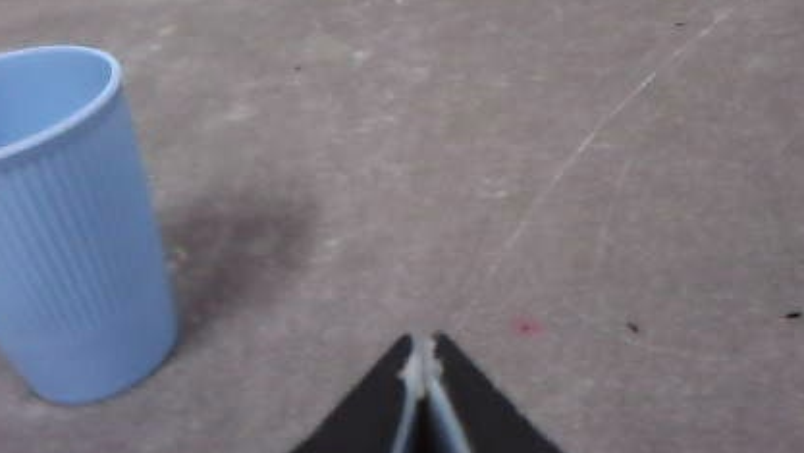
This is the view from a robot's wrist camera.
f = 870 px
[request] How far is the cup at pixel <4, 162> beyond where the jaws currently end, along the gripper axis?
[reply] About 0.117 metres
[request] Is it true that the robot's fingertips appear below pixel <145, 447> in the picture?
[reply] No
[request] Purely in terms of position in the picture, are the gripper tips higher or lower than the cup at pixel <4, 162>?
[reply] Lower
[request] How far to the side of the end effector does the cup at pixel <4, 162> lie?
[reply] Left: 0.118 metres
